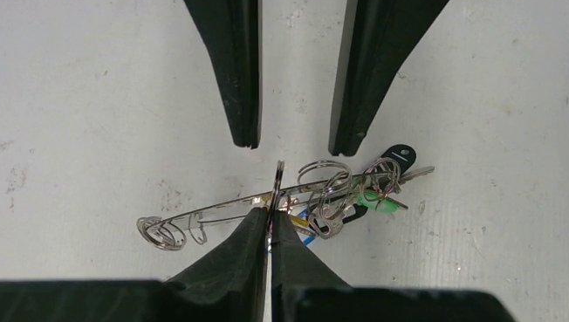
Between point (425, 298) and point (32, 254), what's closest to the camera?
point (425, 298)
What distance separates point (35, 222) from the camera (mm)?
approx. 314 millimetres
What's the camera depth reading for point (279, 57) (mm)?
approx. 309 millimetres
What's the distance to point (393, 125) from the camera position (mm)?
approx. 290 millimetres
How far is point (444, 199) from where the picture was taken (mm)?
approx. 278 millimetres
